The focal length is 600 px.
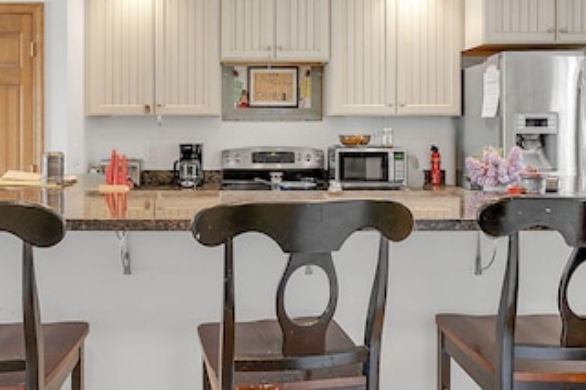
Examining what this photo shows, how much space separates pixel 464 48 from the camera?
4.08 metres

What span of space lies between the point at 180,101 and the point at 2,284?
2.26 m

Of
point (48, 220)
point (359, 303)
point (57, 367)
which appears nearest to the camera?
point (48, 220)

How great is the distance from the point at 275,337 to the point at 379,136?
9.83 ft

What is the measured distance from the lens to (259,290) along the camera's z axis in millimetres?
1945

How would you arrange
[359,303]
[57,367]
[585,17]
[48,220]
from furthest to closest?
[585,17], [359,303], [57,367], [48,220]

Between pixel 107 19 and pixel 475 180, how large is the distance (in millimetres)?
2721

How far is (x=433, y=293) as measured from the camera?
6.59 ft

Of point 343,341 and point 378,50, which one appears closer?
point 343,341

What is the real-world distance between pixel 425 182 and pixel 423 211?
2810 mm

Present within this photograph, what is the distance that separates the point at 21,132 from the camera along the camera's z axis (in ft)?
11.4

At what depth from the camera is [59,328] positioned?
166 cm

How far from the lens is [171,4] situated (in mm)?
3852

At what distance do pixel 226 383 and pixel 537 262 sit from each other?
45.3 inches

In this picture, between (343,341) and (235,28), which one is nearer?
(343,341)

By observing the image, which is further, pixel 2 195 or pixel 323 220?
pixel 2 195

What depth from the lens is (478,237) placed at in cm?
194

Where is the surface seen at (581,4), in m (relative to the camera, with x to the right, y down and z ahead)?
(1.80, -1.20, 3.80)

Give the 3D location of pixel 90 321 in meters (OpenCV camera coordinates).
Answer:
(-0.64, 0.39, 1.91)

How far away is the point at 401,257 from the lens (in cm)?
197

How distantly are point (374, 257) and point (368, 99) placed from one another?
2.27 metres

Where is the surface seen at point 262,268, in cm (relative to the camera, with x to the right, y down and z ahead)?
(-10, 23, 194)

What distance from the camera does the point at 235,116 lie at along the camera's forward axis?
428 cm
